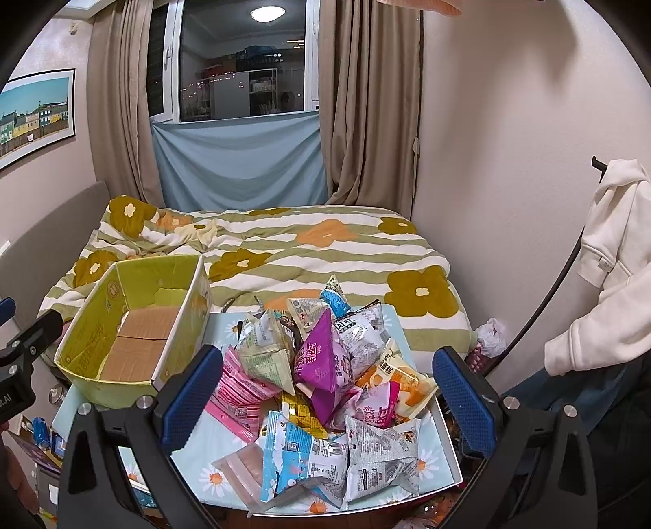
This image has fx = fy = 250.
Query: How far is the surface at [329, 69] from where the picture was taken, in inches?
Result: Around 39.7 in.
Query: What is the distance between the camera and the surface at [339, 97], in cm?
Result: Looks like 107.6 cm.
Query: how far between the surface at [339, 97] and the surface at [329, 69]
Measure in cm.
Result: About 19.9 cm.
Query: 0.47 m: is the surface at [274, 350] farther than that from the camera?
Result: No
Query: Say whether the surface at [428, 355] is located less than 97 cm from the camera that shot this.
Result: Yes
